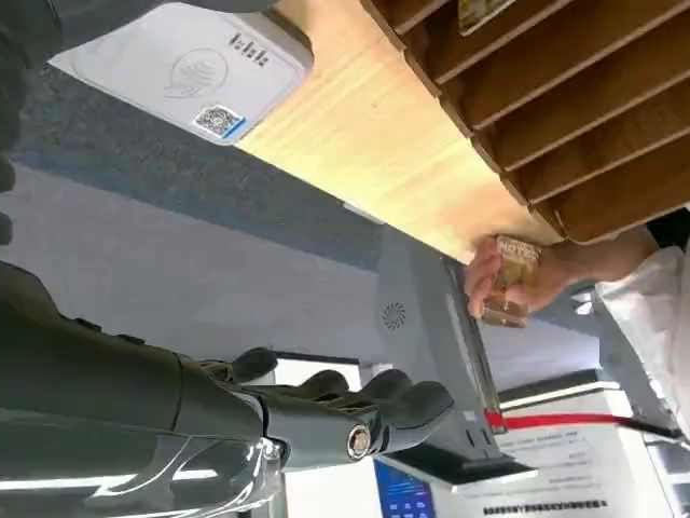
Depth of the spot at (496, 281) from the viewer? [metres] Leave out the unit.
0.56
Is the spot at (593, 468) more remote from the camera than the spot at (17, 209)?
yes
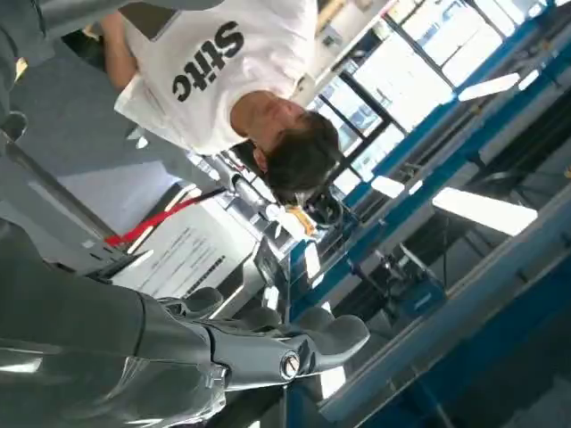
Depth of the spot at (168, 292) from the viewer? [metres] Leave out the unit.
8.18
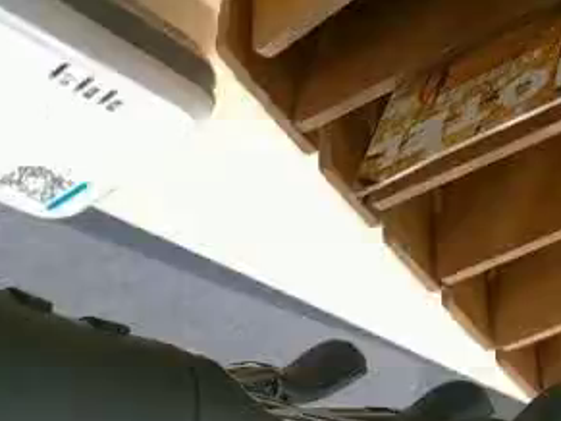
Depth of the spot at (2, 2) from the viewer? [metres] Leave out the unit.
0.24
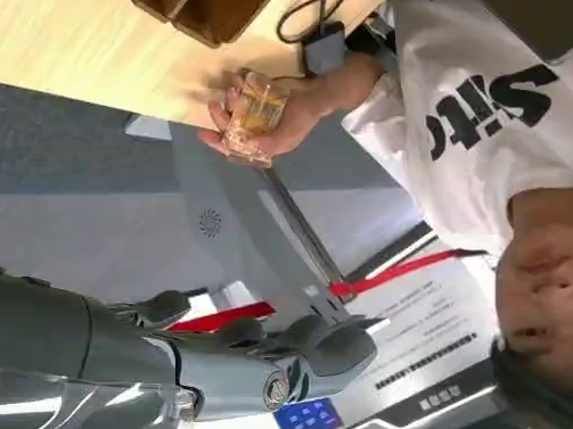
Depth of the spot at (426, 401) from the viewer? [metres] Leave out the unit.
7.95
